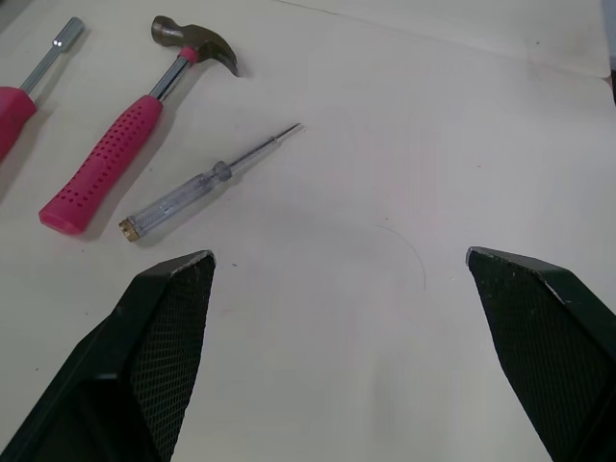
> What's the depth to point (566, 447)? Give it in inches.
Around 2.5 in.
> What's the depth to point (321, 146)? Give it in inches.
That's 9.8 in.
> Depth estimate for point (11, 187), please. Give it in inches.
8.5 in or so.
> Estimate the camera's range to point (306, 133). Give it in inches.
Roughly 10.0 in from the viewpoint.
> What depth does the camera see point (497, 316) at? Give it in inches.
3.5 in.
